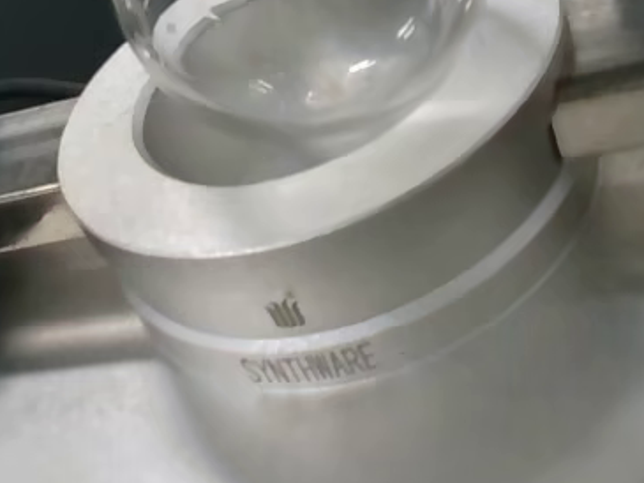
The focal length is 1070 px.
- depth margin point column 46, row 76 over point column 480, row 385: 304 millimetres.
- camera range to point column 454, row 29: 144 millimetres.
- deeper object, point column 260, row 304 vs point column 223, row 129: Point column 223, row 129.
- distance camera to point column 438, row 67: 144 millimetres.
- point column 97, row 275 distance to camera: 181 millimetres.
